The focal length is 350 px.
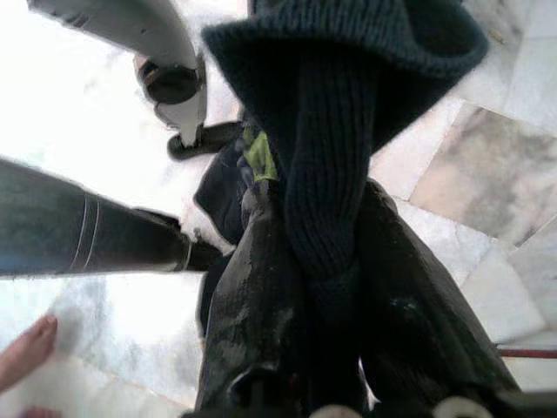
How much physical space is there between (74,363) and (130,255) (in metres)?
0.552

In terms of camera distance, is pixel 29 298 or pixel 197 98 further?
pixel 29 298

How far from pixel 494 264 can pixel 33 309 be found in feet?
3.369

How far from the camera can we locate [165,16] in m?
0.372

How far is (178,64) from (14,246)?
0.947ft

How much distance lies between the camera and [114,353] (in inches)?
29.30

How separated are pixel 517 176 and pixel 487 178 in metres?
0.069

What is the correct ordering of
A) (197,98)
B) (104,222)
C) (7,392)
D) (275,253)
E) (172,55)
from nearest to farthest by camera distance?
(275,253) < (104,222) < (172,55) < (197,98) < (7,392)

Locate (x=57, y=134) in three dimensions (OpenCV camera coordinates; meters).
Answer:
(-0.513, -0.163, 0.803)

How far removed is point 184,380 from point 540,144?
3.155 ft

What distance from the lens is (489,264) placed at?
2.553 feet

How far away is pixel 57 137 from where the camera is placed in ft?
2.632

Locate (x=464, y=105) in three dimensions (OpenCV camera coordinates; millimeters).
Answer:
(440, -235, 822)

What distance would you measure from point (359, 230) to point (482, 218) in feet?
2.790

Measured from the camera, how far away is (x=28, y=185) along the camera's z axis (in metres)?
0.260

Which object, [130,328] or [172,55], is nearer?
[172,55]

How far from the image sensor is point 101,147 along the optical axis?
2.613 feet

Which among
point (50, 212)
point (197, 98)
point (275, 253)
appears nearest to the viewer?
point (275, 253)

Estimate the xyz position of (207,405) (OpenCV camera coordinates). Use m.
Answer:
(-0.013, 0.036, 0.063)

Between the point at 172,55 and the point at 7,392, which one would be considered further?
the point at 7,392

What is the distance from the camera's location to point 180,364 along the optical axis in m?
0.738

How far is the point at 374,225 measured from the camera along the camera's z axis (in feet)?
0.219

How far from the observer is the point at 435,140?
0.811 meters
